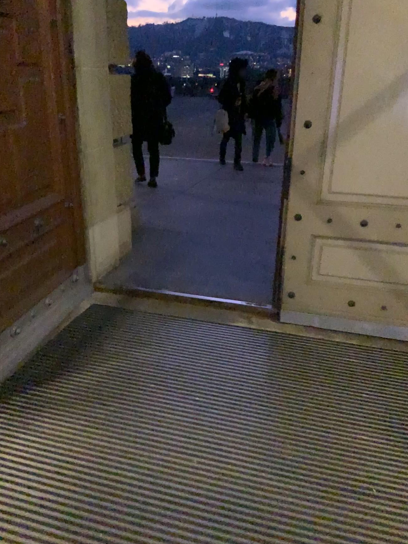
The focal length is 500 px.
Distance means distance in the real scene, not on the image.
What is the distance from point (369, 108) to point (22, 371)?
2321 mm

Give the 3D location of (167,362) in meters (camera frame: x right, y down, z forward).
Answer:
(-0.20, 0.50, 2.76)

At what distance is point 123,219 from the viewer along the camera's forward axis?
161 inches

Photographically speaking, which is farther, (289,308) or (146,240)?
(146,240)

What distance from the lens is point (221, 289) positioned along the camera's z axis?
3585 mm

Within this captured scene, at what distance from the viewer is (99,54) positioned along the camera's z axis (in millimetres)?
3386

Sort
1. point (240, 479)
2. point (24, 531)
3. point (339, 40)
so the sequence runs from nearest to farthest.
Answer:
point (24, 531) → point (240, 479) → point (339, 40)

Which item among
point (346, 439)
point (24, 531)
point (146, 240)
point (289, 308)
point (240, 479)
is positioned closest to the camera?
point (24, 531)

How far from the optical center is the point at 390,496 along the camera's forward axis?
1.92 metres

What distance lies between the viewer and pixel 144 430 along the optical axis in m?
2.24

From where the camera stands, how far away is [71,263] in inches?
131

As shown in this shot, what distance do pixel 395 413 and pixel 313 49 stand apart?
190 cm

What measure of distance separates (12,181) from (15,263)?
427 millimetres

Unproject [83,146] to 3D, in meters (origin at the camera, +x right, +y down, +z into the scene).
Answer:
(-0.80, -0.83, 3.29)

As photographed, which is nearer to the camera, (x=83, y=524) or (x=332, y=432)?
(x=83, y=524)

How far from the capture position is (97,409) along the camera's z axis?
2371 mm

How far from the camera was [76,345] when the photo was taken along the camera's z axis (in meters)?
2.89

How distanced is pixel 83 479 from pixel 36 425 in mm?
416

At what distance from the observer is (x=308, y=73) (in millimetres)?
2700

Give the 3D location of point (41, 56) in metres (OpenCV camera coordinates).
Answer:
(-0.89, -1.17, 2.71)

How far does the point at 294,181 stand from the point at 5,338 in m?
1.83

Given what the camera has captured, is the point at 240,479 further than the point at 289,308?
No

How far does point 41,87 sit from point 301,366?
210 centimetres
